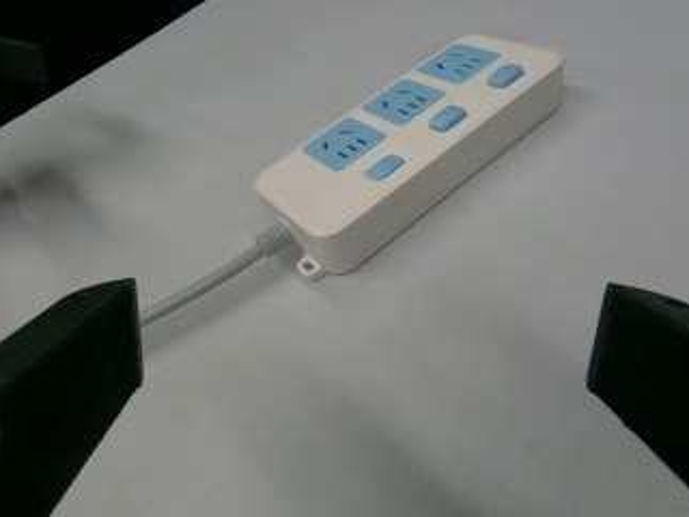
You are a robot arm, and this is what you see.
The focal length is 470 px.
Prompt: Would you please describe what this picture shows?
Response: A white power strip with three blue socket panels, three blue switches and a grey cord lies on a pale surface, with dark gripper fingers at the left and right edges.

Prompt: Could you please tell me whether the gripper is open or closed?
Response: It is open.

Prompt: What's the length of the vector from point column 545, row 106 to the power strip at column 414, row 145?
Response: 8.2 centimeters.

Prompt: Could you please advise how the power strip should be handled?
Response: Grip its sides, not the cord.

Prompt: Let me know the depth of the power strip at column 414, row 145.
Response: 22.8 centimeters.

